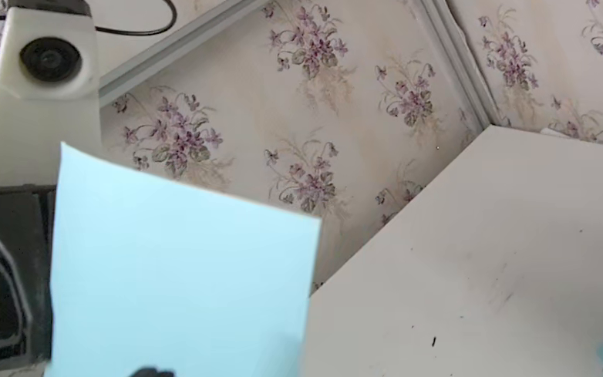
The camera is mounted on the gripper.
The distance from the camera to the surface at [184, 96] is 76.3 cm.
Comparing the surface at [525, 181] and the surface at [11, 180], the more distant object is the surface at [525, 181].
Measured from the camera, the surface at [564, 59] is 66.6 cm away.
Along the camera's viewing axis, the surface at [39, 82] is 24.6 cm out.
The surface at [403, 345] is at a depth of 61.9 cm.
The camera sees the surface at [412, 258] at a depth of 73.2 cm.
